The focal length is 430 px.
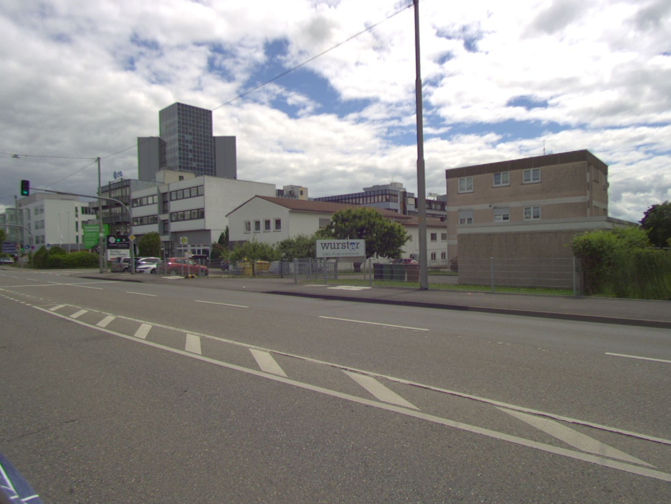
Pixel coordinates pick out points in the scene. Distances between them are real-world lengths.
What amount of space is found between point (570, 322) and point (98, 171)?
4000 cm

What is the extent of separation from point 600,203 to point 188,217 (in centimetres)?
5754

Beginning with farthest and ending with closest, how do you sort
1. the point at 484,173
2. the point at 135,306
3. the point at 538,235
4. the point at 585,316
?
the point at 484,173 → the point at 538,235 → the point at 135,306 → the point at 585,316

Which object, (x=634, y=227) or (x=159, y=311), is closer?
(x=159, y=311)

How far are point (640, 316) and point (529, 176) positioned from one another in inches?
1087

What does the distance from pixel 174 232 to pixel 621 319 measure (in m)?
71.4

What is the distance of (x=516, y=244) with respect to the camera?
18.6 meters

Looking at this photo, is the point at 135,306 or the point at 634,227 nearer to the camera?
the point at 135,306

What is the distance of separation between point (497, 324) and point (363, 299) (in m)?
5.21

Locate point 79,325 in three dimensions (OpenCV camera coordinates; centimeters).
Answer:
(-557, 156, 926)

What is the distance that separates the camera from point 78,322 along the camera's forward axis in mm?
9699

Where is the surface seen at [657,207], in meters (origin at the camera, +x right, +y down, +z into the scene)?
(55.77, -7.46, 74.02)

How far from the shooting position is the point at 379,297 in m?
13.8

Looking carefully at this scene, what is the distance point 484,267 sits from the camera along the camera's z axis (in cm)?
1956

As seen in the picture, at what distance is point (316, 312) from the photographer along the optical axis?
37.4 ft

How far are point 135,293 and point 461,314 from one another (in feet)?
46.7

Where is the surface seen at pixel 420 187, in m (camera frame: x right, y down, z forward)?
(2.98, -2.21, 14.95)

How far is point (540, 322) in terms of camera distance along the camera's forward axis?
9.17 m

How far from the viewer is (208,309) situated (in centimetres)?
1219

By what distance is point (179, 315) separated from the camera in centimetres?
1081

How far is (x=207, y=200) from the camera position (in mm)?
66280

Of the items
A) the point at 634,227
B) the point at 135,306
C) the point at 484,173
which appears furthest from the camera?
the point at 484,173

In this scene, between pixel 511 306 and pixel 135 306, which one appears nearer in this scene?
pixel 511 306
